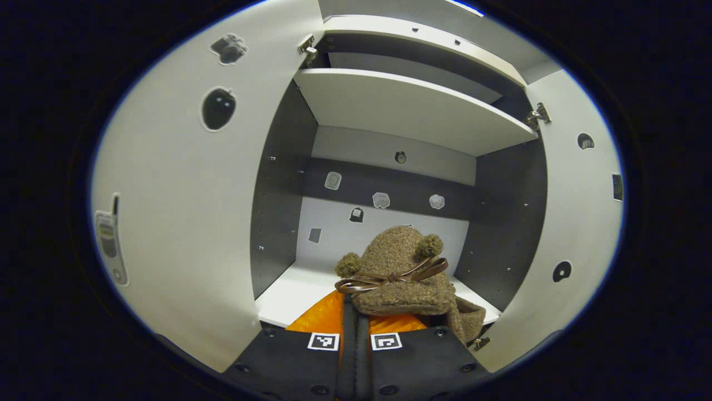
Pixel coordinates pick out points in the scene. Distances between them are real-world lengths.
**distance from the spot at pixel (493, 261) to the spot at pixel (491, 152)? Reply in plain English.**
That's roughly 0.339 m.

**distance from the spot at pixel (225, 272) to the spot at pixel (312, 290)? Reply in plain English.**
That's roughly 0.231 m.

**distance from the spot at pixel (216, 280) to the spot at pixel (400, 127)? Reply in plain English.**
That's roughly 0.491 m.

